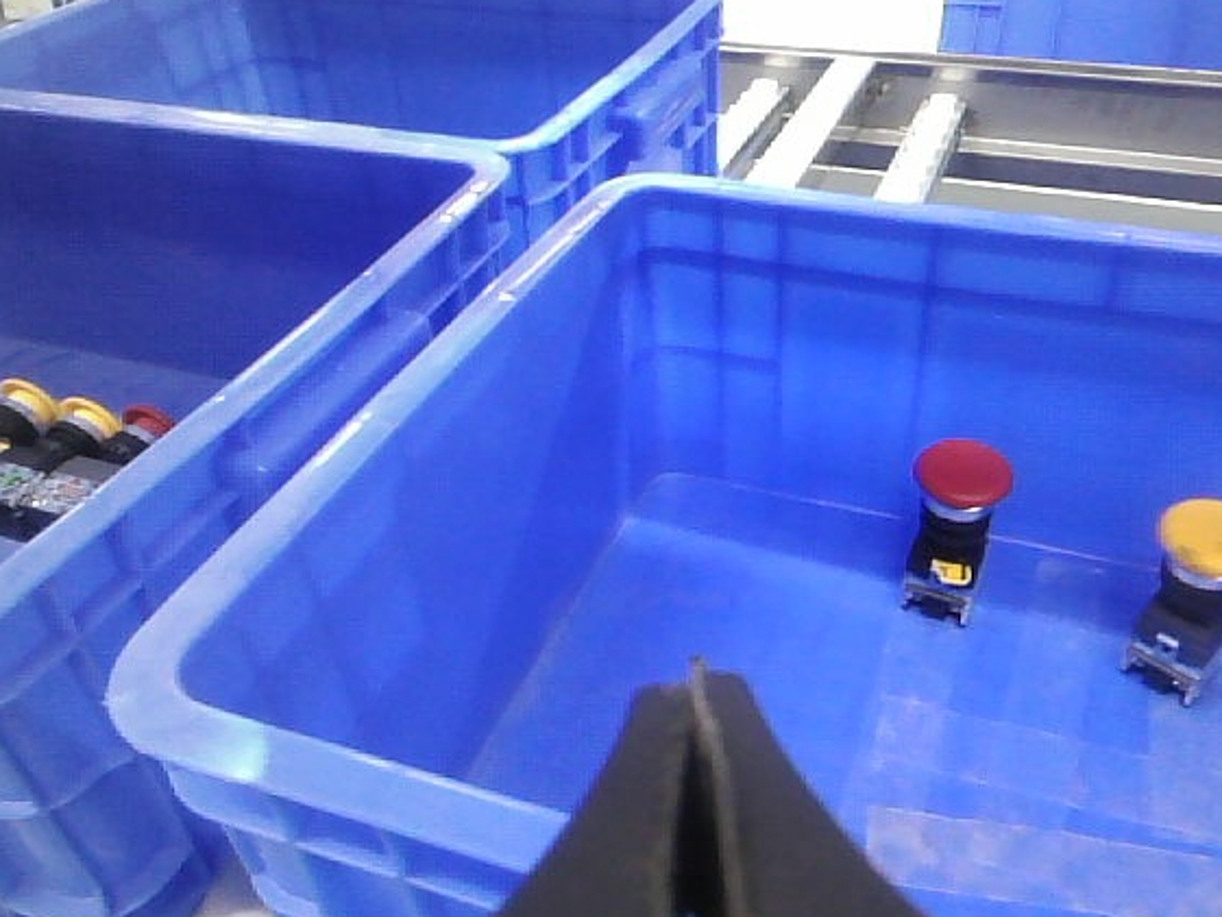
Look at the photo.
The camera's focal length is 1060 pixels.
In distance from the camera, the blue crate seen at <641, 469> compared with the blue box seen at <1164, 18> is closer.
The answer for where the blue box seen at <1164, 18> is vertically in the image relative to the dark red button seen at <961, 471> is up.
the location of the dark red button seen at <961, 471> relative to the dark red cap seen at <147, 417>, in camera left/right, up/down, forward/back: 0.376 m to the right, 0.027 m down and 0.120 m back
